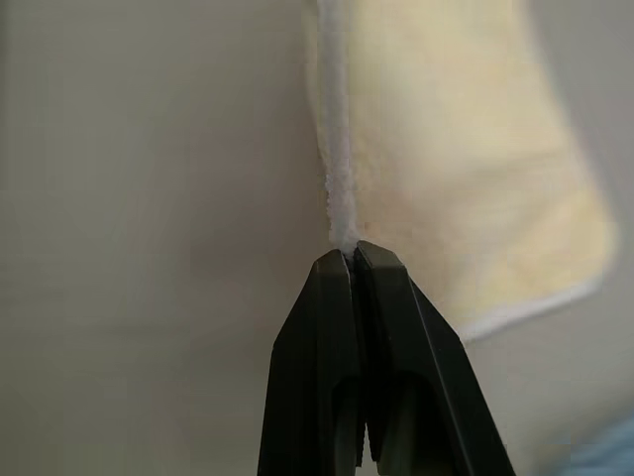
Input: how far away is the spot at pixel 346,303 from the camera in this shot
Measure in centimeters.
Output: The camera is 6.8 centimeters from the spot at pixel 346,303.
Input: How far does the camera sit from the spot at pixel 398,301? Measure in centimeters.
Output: Approximately 6.8 centimeters.
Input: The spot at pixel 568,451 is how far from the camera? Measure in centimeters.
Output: About 16.8 centimeters.
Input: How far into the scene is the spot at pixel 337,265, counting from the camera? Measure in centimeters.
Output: It's 8.0 centimeters away.
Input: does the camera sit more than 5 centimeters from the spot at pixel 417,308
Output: Yes
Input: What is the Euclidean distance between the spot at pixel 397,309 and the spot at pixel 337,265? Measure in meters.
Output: About 0.018 meters.
